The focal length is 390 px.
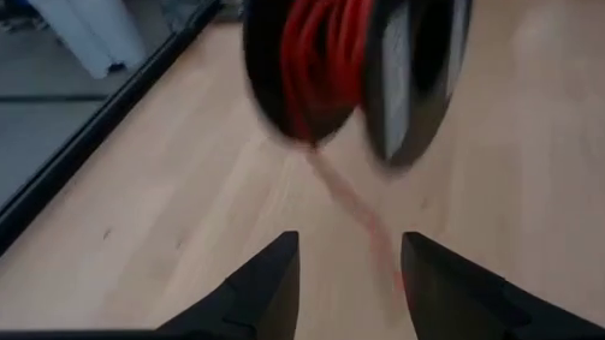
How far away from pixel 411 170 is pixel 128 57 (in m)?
2.43

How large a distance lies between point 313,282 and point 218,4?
46.9 cm

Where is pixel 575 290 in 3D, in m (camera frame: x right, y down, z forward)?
(0.141, 0.062, 0.192)

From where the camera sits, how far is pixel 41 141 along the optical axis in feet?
6.64

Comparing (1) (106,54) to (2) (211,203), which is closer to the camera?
(2) (211,203)

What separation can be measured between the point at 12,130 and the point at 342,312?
2.56 m

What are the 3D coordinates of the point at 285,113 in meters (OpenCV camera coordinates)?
(-0.004, -0.015, 0.102)

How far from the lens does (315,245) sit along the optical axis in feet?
0.83

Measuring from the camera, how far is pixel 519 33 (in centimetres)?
35.8

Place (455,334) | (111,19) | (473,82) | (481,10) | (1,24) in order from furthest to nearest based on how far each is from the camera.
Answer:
(1,24) → (111,19) → (481,10) → (473,82) → (455,334)

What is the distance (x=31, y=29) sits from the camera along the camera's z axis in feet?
10.96

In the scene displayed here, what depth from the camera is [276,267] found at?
81 millimetres

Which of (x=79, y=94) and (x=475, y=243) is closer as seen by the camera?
(x=475, y=243)

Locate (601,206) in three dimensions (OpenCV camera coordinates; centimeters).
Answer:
(17.7, 2.1, 22.0)

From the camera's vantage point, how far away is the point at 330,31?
0.09 meters

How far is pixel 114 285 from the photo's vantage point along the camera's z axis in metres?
0.27

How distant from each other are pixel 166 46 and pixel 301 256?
36.3 cm

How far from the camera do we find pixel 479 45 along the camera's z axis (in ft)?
1.18

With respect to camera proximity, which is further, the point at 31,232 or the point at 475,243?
the point at 31,232

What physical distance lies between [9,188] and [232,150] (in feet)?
6.35

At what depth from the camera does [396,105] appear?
0.298 ft

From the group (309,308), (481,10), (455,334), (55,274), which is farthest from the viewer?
(481,10)

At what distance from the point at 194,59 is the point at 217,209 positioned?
0.26 m
